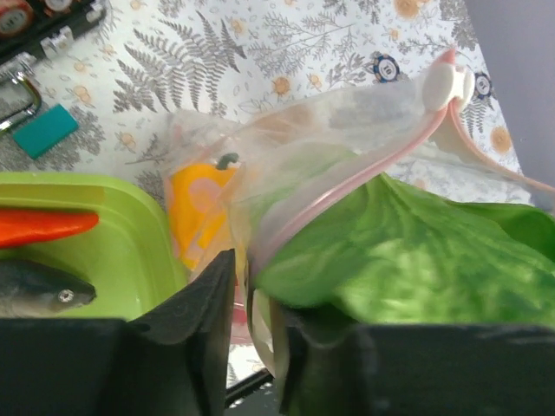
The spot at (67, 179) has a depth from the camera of two hundred sixty millimetres.
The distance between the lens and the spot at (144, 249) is three hundred thirty-nine millimetres.
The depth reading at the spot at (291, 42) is four hundred forty millimetres.
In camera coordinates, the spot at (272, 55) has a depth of four hundred twenty-eight millimetres.
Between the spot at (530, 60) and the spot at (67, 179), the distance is six hundred twenty-eight millimetres.
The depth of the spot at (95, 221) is three hundred twenty-four millimetres.
